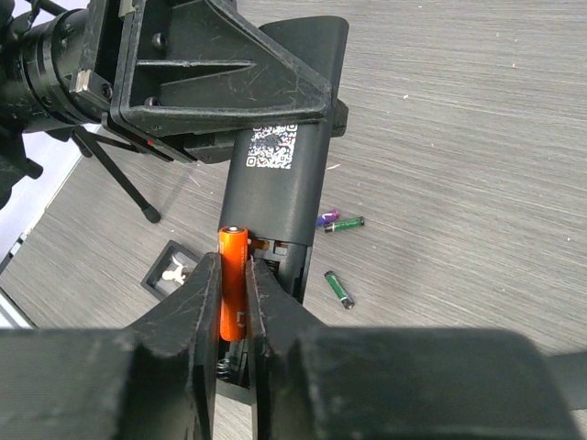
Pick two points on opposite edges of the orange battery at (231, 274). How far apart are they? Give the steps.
Actual size ≈ 4.0 cm
Endpoints: (230, 340), (233, 227)
Size in pixels = sqrt((233 - 230)^2 + (340 - 227)^2) = 113 px
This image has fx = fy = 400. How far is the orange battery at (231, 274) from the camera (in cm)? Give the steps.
Distance = focal length * actual size / size in pixels = 400 * 4.0 / 113 = 14.2 cm
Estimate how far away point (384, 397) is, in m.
0.031
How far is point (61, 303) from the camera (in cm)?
56.7
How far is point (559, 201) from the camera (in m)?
0.359
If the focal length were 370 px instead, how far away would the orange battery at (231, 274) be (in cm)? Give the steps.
Distance = focal length * actual size / size in pixels = 370 * 4.0 / 113 = 13.1 cm
